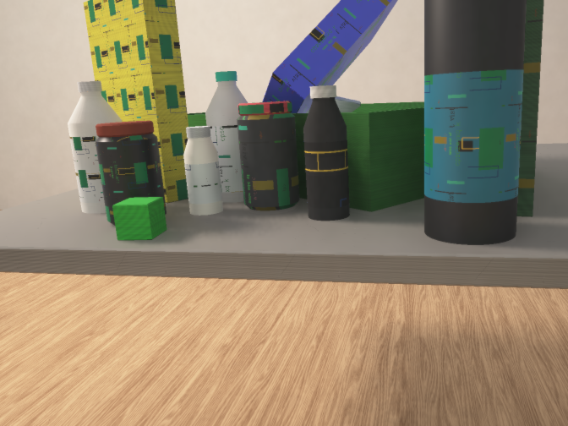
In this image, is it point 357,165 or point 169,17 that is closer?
point 357,165

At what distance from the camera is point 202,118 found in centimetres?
90.5

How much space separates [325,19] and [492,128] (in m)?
0.39

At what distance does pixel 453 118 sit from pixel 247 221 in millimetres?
273

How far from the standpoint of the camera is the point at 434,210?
46.6 cm

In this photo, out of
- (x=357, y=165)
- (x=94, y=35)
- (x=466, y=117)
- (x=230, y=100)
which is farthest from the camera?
(x=94, y=35)

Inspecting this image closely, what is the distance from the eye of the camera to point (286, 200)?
63.9 cm

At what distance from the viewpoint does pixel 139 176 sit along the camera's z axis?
593mm

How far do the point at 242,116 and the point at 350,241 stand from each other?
24.2 centimetres

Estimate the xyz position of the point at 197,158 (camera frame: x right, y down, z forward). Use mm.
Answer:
(-108, -68, 626)

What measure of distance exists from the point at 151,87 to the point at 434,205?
43.8 centimetres

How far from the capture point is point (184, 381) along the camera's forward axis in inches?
54.76

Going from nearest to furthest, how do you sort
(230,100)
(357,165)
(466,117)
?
(466,117), (357,165), (230,100)

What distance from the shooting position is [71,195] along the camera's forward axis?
85.5cm

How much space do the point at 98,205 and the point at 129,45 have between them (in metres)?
0.23

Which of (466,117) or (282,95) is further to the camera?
(282,95)

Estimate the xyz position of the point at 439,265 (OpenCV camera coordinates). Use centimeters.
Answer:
(13.9, 4.7, 43.0)

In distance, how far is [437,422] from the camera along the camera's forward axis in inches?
44.47

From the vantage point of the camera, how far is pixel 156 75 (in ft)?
2.29

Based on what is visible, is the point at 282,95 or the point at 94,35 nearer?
the point at 282,95

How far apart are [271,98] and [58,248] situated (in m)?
0.37

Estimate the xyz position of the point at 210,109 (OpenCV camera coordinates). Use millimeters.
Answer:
(-103, -145, 695)

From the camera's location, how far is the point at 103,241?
1.801ft
